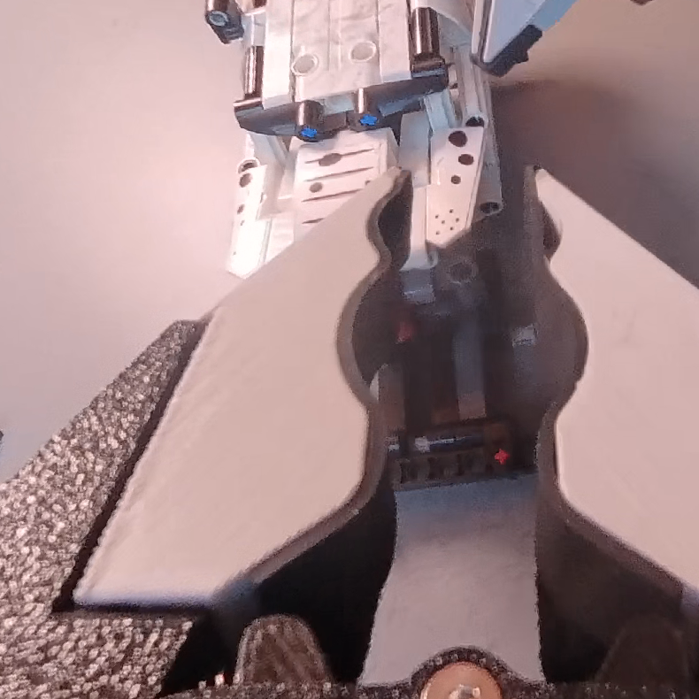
In this picture, how far from the camera is the spot at pixel [242, 545]? Answer in centimeters. Tell me briefly.
Answer:
Its depth is about 7.4 centimetres.
Determine whether the spot at pixel [172, 52] is located at a distance greater than 20 centimetres from the camera.
Answer:
yes
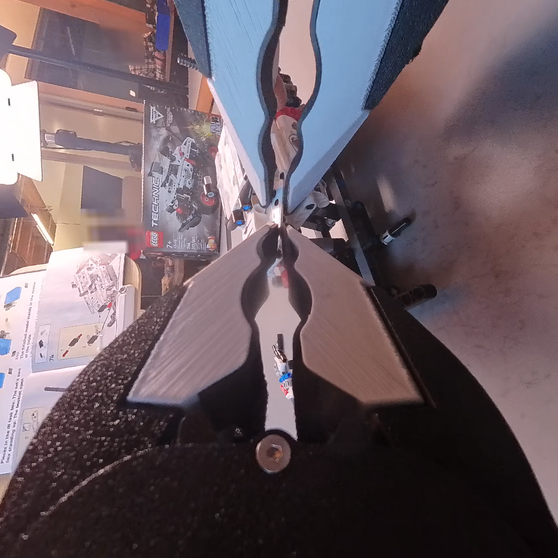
In this picture, how far from the camera is the spot at pixel [407, 143]? Answer in centimeters. Tell me briefly.
Answer:
Its depth is about 16.5 centimetres.
Determine whether the spot at pixel [152, 195] is located at a distance greater than 30 centimetres from the camera.
Answer:
yes
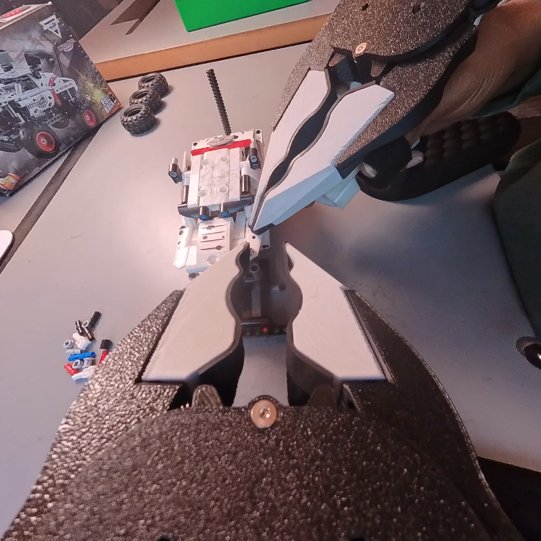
In this picture, how far from the camera is the spot at pixel [129, 292]? Answer in centimeters. Tell me briefly.
Answer:
Its depth is about 24.3 centimetres.
Determine whether the spot at pixel [169, 343] is located at a distance greater than 10 centimetres from the camera.
Answer:
no
